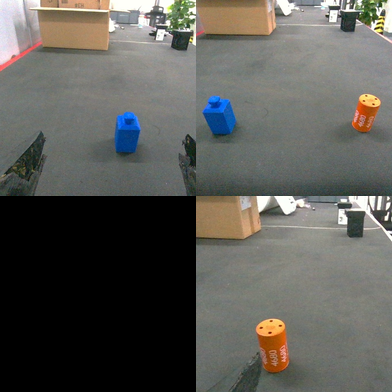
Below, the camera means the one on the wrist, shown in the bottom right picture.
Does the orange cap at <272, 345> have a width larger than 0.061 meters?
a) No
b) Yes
a
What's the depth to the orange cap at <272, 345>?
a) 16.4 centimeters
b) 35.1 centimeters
b
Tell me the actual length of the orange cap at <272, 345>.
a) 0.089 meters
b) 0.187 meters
a
